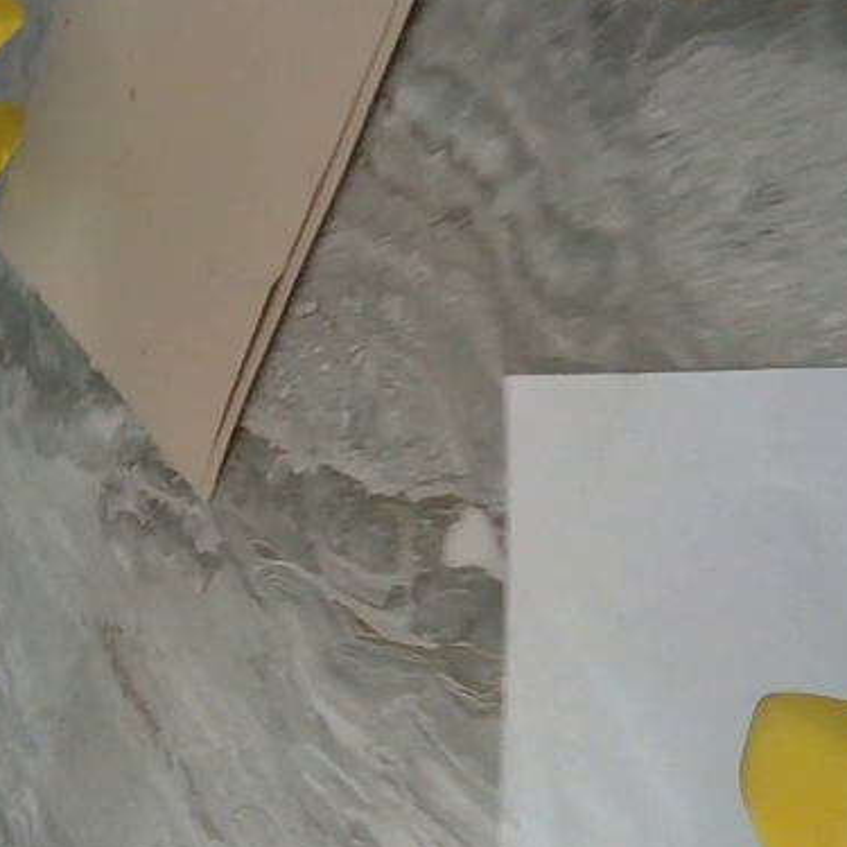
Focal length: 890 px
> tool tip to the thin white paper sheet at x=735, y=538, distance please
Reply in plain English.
The thin white paper sheet lies roughly 12 cm from the fingertips.
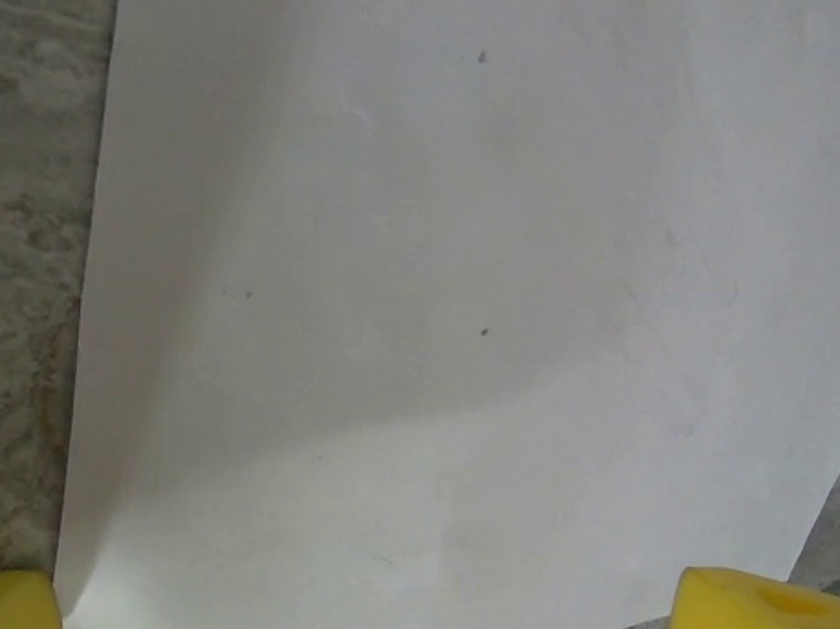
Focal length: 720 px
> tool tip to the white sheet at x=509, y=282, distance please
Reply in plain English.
The white sheet lies roughly 5 cm from the fingertips.
